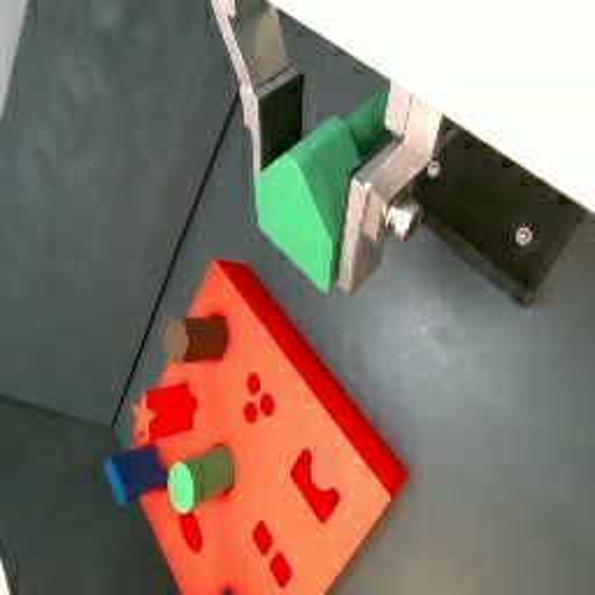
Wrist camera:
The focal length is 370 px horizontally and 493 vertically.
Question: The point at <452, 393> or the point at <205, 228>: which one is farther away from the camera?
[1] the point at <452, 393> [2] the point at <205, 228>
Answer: 2

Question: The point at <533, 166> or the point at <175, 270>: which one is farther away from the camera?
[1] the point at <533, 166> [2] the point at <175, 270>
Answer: 2

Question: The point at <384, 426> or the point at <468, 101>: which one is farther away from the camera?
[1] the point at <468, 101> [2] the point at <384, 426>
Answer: 2

